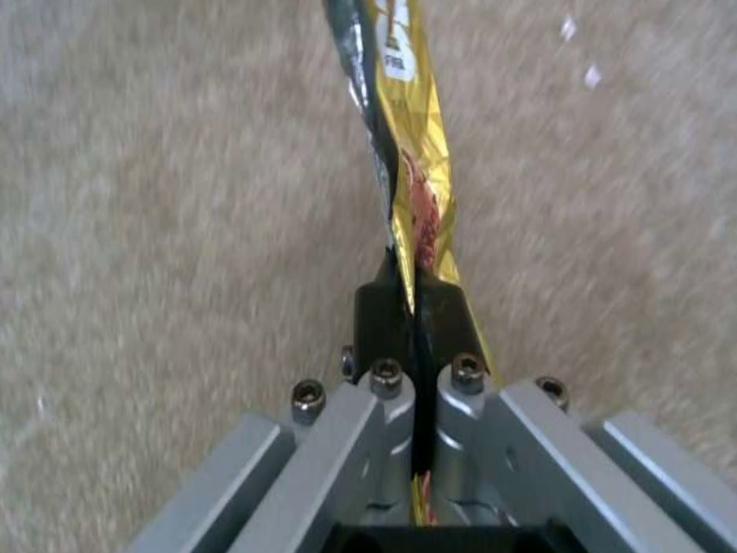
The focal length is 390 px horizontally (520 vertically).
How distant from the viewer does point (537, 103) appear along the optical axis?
0.668 feet

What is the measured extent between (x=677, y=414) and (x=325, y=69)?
0.202 metres

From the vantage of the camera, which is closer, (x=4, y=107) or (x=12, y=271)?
(x=12, y=271)

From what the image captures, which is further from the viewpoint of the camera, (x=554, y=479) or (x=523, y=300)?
(x=523, y=300)

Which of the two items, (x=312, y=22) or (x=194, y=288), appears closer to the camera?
(x=194, y=288)

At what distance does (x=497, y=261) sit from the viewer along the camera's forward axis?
6.87 inches

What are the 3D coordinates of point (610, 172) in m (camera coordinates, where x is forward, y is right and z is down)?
(0.190, 0.119, -0.039)

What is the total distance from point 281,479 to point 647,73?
0.806 ft

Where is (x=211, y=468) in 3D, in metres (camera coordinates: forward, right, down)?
(0.069, -0.028, 0.026)

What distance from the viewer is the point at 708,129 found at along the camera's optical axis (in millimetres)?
197

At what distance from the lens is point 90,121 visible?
200 mm

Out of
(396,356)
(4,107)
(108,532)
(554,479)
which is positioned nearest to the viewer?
(554,479)

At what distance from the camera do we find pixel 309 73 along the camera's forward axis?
210 mm

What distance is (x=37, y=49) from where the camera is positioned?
217 mm

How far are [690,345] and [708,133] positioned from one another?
92 millimetres

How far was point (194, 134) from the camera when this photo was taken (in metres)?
0.198

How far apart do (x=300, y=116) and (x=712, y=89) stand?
0.218 metres

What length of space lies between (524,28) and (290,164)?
5.79 inches

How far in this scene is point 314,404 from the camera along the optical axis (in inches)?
3.43

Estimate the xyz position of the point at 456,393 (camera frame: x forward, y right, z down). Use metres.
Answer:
(0.090, 0.021, 0.020)

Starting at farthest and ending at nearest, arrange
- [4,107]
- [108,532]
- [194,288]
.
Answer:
[4,107] > [194,288] > [108,532]

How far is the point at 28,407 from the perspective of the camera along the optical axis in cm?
15.4

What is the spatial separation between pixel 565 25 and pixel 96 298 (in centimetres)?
26.6
